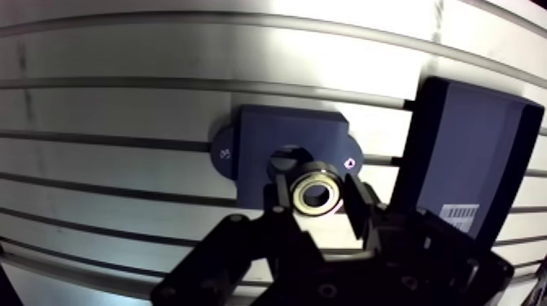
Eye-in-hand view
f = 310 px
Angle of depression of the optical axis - 67 deg
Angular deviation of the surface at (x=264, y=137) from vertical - 88 deg
